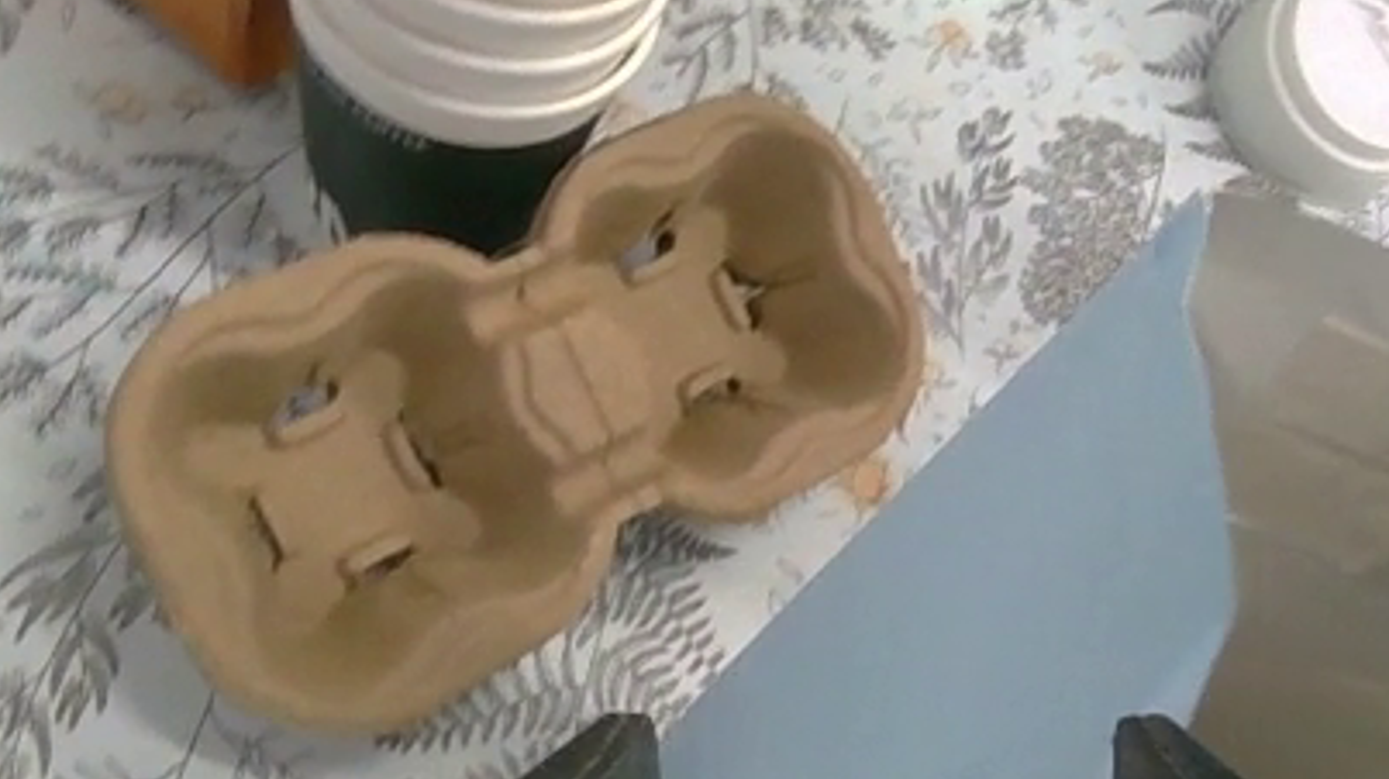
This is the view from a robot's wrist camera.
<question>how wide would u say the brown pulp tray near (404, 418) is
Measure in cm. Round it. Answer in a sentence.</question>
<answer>The width across the brown pulp tray near (404, 418) works out to 9 centimetres.</answer>
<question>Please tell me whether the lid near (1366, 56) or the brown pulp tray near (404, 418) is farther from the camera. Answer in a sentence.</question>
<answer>Comparing the lid near (1366, 56) with the brown pulp tray near (404, 418), the object at greater depth is the lid.</answer>
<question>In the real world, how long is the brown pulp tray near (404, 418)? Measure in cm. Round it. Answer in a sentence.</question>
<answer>At its longest, the brown pulp tray near (404, 418) measures roughly 21 centimetres.</answer>
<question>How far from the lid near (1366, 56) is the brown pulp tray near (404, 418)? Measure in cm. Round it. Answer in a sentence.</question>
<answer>distance from the brown pulp tray near (404, 418) to the lid near (1366, 56) is roughly 39 centimetres</answer>
